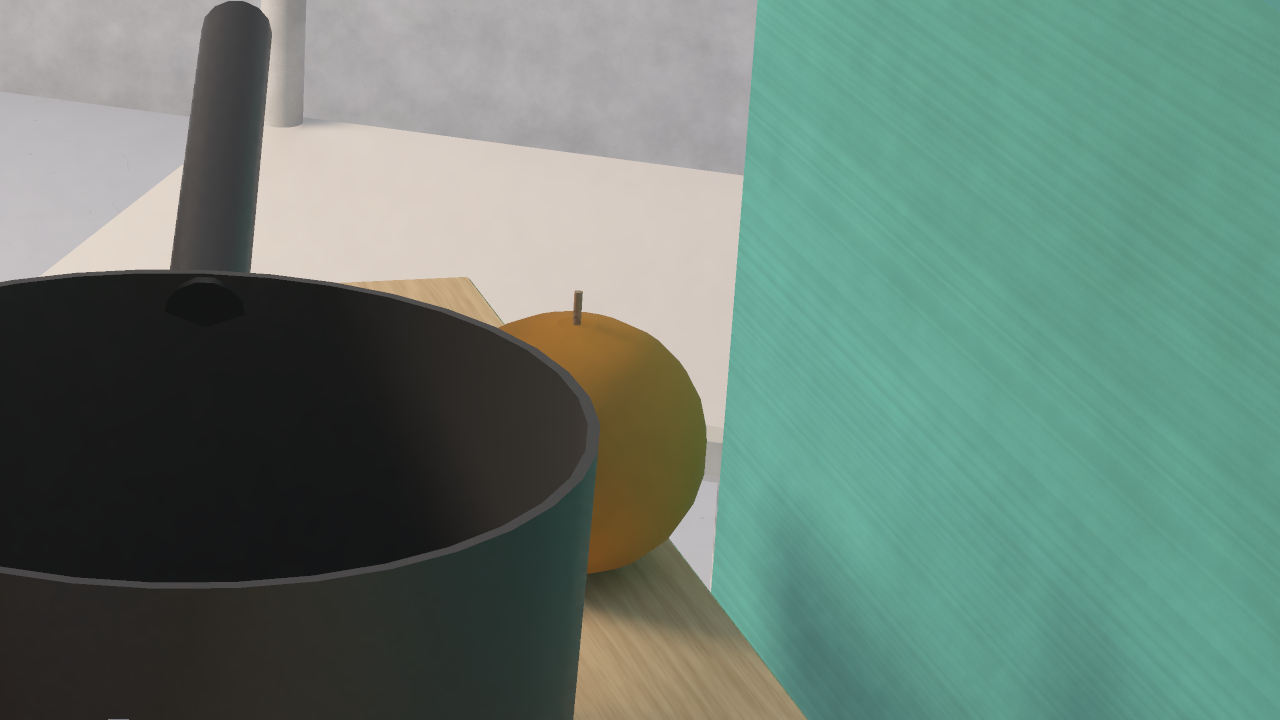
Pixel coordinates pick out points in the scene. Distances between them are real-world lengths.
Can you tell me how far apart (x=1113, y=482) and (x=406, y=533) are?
0.727 ft

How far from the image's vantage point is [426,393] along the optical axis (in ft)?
2.84

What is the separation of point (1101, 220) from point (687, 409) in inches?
5.30

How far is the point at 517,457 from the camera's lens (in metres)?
0.85

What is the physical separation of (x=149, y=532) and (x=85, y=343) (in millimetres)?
58

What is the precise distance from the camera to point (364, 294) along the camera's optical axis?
34.16 inches

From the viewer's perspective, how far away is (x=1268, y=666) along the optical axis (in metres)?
0.89

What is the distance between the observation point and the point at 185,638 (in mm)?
696

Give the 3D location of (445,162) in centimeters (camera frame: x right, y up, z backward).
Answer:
(-11.9, 12.1, -200.0)

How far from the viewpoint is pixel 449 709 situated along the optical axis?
0.73 meters

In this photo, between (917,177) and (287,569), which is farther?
(917,177)

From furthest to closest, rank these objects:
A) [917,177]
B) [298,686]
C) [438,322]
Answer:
[917,177]
[438,322]
[298,686]

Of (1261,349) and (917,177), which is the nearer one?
(1261,349)

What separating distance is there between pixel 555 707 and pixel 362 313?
0.14 m

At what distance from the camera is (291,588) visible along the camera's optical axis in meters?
0.70

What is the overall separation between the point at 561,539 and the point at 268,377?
15.7cm

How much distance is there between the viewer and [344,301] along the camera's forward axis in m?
0.87

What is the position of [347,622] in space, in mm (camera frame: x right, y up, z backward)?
(-63, -57, -706)

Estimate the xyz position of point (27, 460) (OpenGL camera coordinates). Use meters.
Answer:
(-0.164, -0.027, -0.875)

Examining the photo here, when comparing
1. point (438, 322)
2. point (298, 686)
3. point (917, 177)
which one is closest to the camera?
point (298, 686)

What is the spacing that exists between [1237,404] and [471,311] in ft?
1.23

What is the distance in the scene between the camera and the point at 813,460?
1206 millimetres

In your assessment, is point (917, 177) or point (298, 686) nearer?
point (298, 686)
